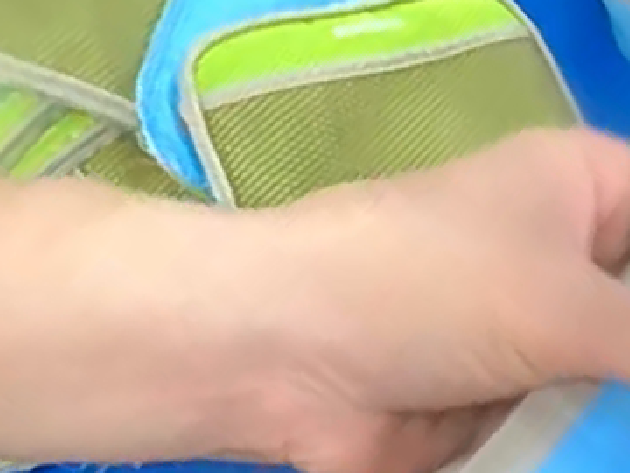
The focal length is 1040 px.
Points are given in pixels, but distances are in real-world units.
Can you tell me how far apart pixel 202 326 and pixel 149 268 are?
1.6 centimetres

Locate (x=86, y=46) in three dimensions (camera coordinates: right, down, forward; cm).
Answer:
(-10.1, -8.5, 49.9)

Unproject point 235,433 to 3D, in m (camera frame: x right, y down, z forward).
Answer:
(-0.016, 0.042, 0.227)

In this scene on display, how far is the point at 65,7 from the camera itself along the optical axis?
0.501 m

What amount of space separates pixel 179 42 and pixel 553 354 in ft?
1.087

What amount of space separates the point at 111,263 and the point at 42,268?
1.6cm

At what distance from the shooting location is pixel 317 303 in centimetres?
20.6

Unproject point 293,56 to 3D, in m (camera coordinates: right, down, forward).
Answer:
(-0.009, -0.083, 0.497)

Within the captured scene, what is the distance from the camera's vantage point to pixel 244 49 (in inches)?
19.34

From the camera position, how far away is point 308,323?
20.7 centimetres

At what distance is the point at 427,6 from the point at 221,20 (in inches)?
4.09

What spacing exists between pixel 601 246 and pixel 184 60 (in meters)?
0.285

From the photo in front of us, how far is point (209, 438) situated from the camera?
0.228 metres

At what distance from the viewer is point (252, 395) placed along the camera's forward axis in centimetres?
22.2

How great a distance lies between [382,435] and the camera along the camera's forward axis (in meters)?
0.228

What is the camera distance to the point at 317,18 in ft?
1.666

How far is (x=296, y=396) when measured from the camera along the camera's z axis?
22.1 centimetres
